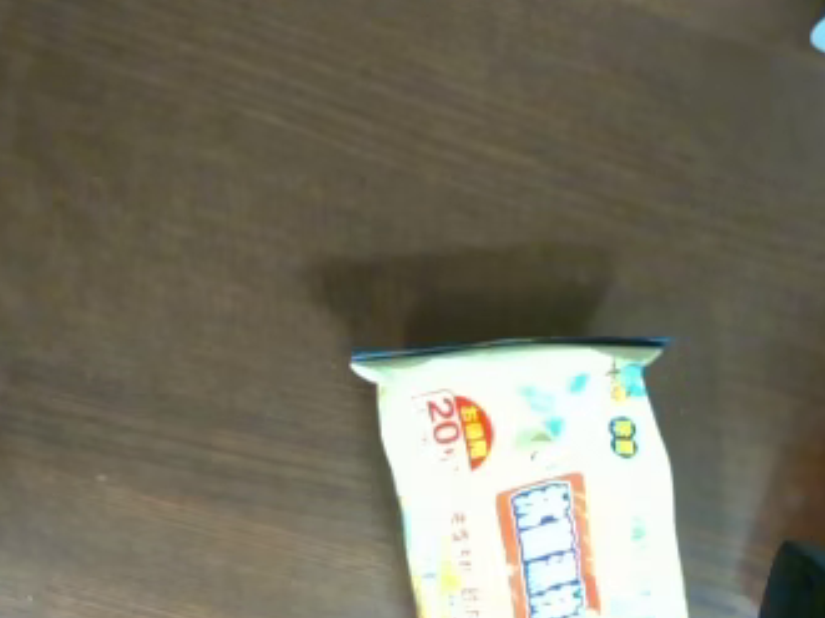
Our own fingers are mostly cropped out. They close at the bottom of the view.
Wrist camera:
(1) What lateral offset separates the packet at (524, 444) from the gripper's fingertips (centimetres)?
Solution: 6.4 to the right
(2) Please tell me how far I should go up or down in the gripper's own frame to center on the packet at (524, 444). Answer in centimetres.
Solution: 13.0 down
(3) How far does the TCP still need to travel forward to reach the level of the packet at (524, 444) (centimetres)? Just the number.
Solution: 21.1
